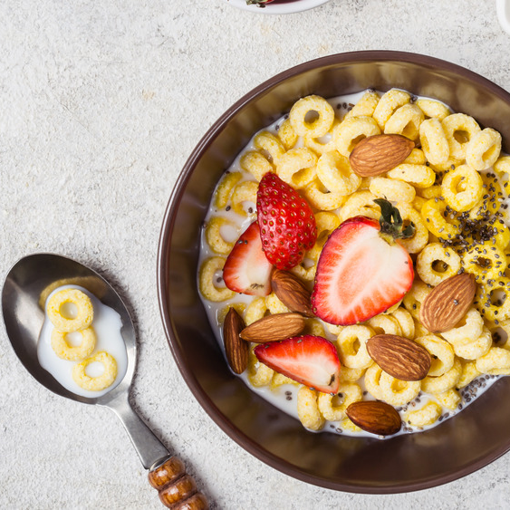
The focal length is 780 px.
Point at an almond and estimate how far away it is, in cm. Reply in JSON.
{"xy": [235, 341], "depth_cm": 28.4}
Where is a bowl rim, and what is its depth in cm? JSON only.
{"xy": [171, 224], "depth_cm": 26.7}
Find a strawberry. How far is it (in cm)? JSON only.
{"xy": [362, 268], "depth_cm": 26.6}
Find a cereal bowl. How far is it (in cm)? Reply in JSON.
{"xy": [487, 409], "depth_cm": 28.7}
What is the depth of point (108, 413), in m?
0.302
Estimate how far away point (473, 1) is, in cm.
28.9
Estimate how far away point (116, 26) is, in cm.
29.8
